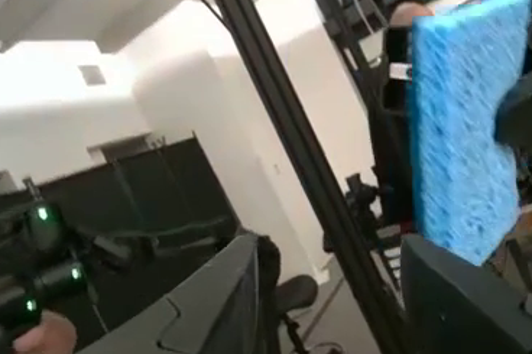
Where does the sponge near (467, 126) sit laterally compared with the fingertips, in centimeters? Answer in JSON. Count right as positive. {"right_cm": 5.0}
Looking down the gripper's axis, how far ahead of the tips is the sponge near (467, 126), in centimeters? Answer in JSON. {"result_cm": 6.4}
